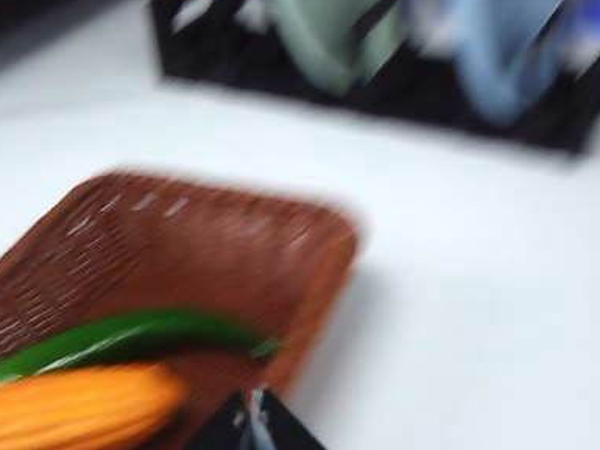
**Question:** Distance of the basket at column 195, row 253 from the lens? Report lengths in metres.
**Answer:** ~0.455 metres

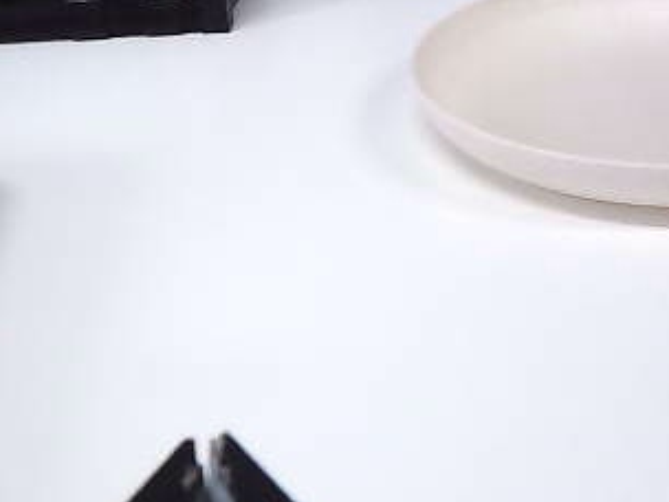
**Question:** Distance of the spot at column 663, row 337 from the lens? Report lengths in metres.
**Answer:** ~0.312 metres

